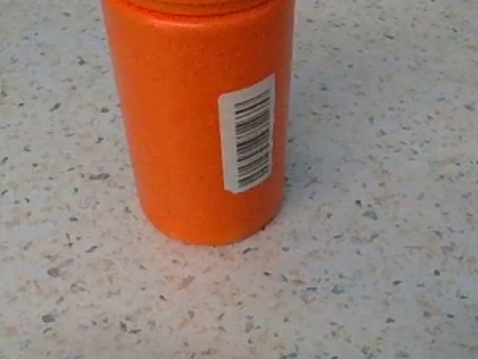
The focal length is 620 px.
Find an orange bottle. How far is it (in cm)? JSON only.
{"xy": [197, 48], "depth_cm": 15.2}
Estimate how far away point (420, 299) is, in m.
0.203
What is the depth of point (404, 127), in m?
0.260
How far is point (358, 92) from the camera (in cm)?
27.4
